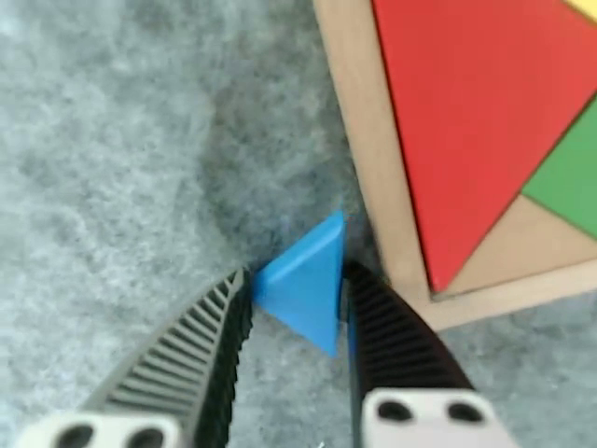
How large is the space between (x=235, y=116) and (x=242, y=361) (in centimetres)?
8.2

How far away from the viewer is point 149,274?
12.6cm

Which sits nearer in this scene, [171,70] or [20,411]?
[171,70]

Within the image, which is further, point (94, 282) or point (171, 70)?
point (94, 282)

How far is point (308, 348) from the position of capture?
0.451 ft

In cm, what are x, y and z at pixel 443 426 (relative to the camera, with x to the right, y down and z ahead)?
(2.5, 3.4, 7.0)

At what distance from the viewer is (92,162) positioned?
108 millimetres

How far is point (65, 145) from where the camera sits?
0.105m

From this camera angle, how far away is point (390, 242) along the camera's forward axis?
113 mm

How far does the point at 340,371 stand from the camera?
5.64 inches

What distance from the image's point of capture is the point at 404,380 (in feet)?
0.272

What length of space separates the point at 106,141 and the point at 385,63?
0.224 feet

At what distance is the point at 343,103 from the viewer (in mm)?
93

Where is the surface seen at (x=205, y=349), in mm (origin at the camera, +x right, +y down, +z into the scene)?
(-18, 28, 91)

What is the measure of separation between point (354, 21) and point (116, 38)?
0.051m

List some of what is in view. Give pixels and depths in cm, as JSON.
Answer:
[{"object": "small blue triangle", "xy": [303, 281], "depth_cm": 11.4}]

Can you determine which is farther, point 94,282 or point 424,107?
point 94,282
